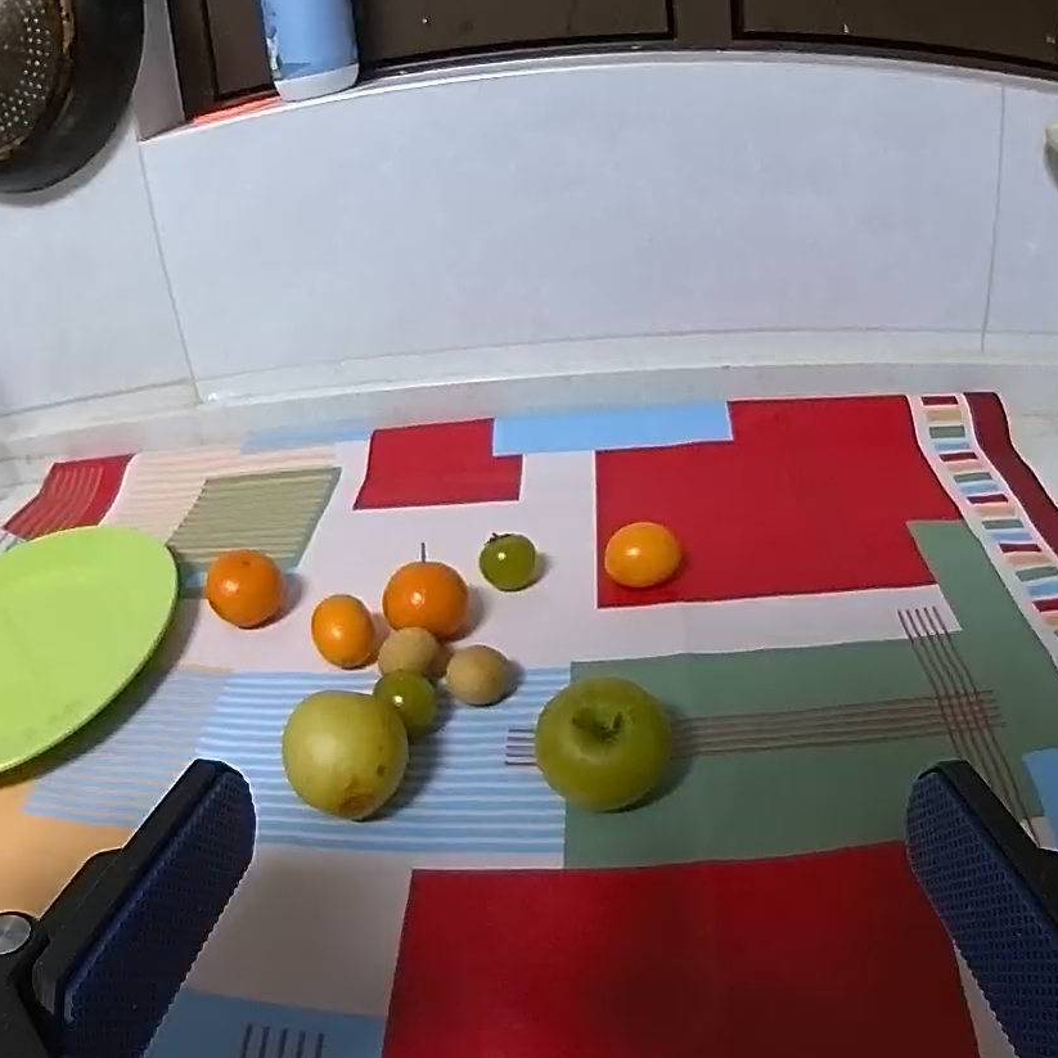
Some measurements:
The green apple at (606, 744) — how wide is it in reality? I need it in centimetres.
4.9
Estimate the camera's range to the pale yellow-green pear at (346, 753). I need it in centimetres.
26.7
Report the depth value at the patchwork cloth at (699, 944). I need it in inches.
9.3
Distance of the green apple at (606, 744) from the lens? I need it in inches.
10.4
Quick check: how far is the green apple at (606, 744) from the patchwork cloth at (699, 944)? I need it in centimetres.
7.7
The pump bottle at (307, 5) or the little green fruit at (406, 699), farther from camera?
pump bottle
